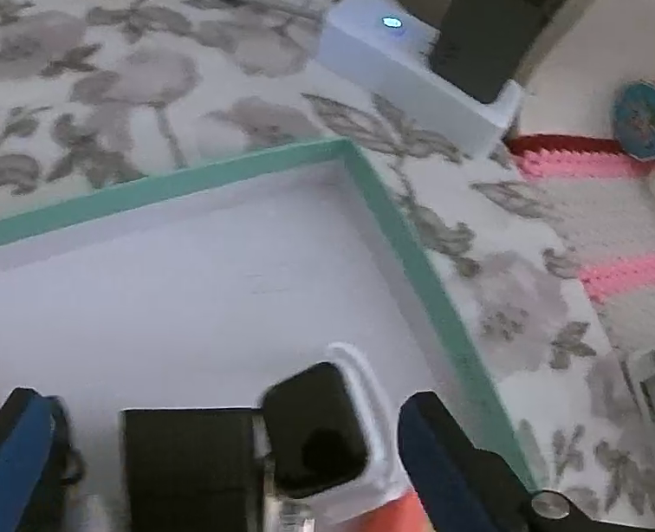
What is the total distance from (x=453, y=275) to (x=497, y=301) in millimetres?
25

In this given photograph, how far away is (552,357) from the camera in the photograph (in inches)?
9.27

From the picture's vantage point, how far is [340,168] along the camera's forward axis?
233 millimetres

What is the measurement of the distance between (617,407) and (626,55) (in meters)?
0.21

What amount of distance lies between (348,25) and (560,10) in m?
0.12

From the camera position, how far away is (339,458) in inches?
5.71

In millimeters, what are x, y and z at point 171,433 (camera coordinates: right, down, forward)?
(-45, 51, 149)

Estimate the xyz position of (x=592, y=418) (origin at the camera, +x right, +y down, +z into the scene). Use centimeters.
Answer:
(12.9, 7.1, 22.5)

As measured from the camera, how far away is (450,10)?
23.2cm

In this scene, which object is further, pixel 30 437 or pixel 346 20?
pixel 346 20

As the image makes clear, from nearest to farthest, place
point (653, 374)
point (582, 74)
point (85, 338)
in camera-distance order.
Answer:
point (85, 338) < point (653, 374) < point (582, 74)

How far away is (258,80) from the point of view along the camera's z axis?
27.3 cm

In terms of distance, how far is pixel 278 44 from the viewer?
29.2 centimetres

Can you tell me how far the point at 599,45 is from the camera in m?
0.27

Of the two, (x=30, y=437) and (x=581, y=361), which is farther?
(x=581, y=361)

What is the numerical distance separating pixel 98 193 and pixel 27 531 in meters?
0.12

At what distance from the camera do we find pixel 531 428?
0.21m

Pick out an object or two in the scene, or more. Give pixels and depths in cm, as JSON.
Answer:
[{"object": "teal-rimmed tray", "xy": [411, 251], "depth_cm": 21.2}, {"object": "matte black box", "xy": [188, 489], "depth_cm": 14.4}]
